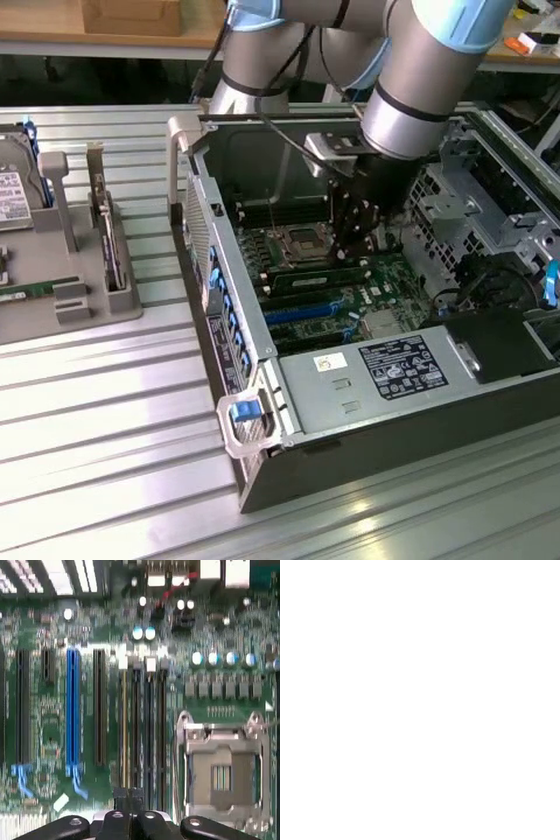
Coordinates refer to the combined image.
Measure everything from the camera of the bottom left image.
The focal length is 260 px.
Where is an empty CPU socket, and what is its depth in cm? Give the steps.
Pixel: (221, 776)
Opposite edges: (184, 772), (269, 772)
Apparent size = 269 - 184 = 85 px
Real size ≈ 6.8 cm
Depth = focal length · real size / apparent size = 260 · 6.8 / 85 = 20.8 cm
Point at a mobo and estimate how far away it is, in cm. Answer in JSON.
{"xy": [54, 721], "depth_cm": 21.0}
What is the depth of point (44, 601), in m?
0.211
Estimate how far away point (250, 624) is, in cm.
20.7
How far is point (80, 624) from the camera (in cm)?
21.0
